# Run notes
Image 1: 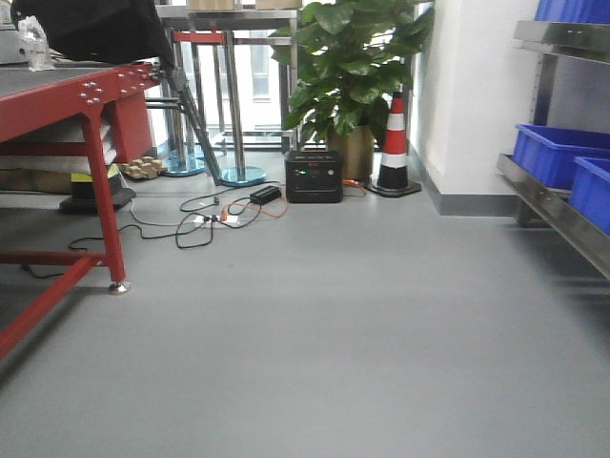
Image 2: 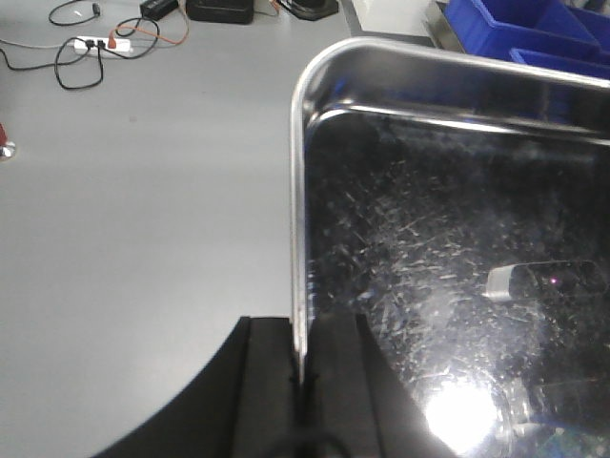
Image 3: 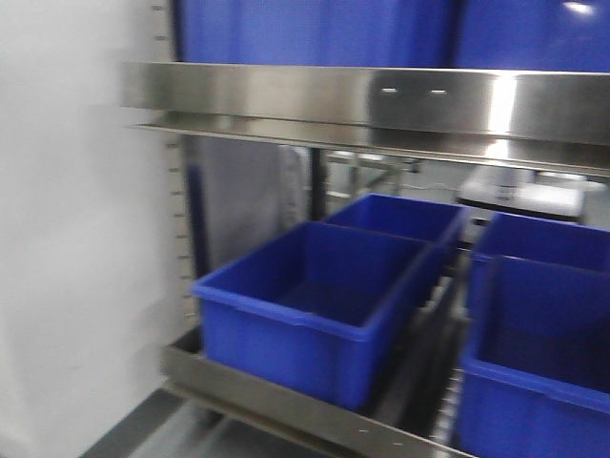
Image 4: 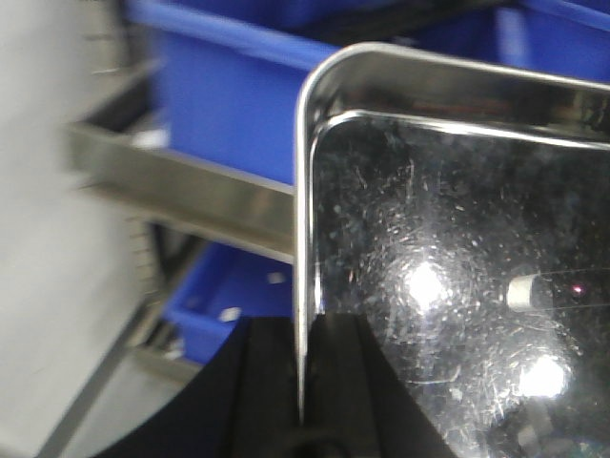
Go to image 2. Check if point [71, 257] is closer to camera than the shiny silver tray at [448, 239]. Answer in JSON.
{"estimate": false}

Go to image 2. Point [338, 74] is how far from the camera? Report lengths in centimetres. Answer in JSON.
{"estimate_cm": 21.2}

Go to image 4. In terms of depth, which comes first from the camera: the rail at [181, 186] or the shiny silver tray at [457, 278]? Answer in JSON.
{"estimate": "shiny silver tray"}

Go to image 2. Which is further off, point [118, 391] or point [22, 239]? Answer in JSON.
{"estimate": "point [22, 239]"}

